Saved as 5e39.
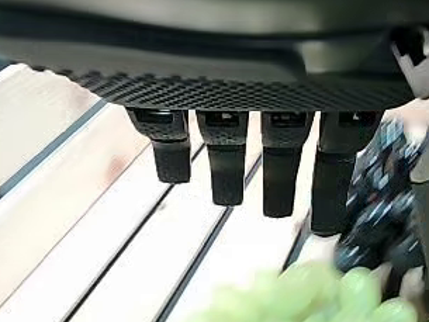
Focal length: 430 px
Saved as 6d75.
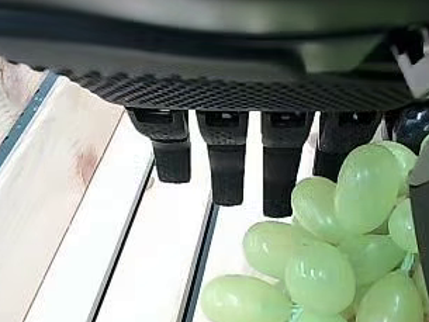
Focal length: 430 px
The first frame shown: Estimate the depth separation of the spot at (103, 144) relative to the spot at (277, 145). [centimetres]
23.7 cm
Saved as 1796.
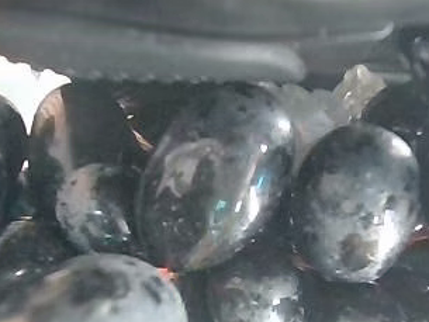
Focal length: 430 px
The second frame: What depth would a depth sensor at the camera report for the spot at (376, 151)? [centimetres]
13.5 cm
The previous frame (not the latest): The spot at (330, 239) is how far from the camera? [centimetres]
14.3 cm
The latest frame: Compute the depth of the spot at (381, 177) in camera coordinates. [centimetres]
7.1 cm
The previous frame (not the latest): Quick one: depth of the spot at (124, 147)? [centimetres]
32.8 cm
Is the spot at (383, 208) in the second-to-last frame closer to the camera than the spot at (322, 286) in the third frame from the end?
Yes
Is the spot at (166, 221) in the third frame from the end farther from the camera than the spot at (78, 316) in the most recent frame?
Yes
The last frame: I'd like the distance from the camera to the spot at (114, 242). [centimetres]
7.4 cm
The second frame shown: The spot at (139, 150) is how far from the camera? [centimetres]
31.6 cm
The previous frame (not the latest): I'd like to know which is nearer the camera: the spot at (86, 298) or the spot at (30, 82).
The spot at (86, 298)
